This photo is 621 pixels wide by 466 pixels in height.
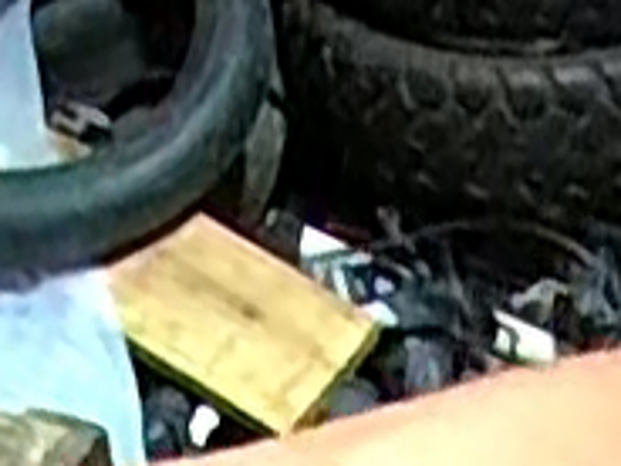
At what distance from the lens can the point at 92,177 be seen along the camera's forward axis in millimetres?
869

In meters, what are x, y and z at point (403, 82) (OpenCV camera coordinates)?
(0.047, -0.076, 0.996)

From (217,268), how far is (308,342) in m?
0.055

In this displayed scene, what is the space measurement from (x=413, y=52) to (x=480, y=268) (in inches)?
5.14

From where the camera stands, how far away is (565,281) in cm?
102.5

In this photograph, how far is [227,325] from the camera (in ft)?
2.869

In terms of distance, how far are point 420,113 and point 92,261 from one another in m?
0.202

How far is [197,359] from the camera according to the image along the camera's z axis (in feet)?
2.858

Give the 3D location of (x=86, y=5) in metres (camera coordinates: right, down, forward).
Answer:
(-0.113, -0.115, 1.012)

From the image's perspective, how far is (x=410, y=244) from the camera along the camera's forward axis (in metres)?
1.044

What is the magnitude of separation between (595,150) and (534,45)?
6.9cm

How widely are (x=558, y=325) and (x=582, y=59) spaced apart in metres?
0.158

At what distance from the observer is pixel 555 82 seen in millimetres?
961

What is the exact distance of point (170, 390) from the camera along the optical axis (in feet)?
2.867

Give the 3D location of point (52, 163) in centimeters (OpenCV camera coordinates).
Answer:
(-11.6, -3.1, 90.5)

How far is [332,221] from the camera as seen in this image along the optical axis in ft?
3.484

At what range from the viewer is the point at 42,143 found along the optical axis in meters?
0.912

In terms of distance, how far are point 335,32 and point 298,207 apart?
0.357 feet
